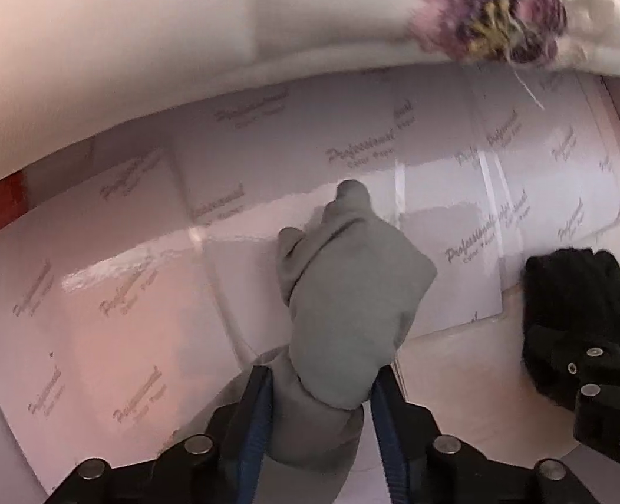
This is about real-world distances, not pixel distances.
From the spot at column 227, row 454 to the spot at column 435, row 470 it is 5 cm.
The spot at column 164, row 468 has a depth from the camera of 7 cm.
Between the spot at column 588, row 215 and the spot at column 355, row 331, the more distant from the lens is the spot at column 588, row 215.
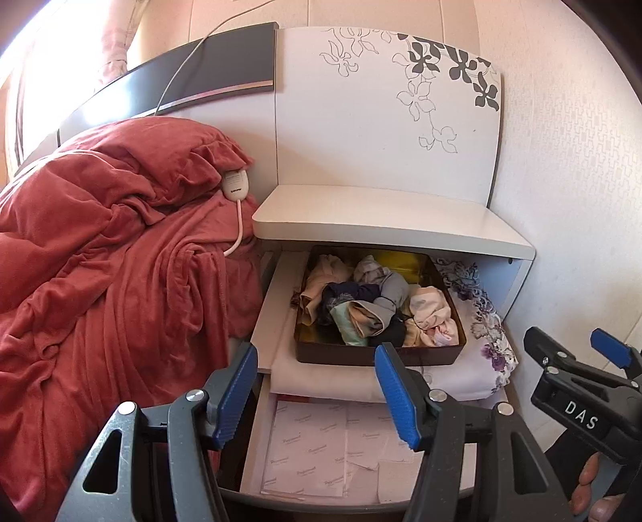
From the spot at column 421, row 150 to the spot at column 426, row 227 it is 26 cm.
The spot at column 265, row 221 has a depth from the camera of 37 cm.
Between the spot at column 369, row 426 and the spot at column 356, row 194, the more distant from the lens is the spot at column 356, row 194.
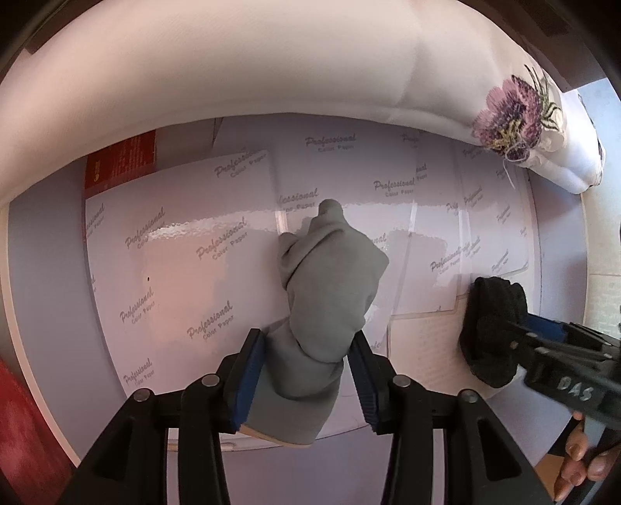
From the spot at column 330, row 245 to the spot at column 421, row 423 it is 8 cm.
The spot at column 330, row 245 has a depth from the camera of 10 cm.
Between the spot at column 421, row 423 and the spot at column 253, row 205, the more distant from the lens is the spot at column 253, row 205.
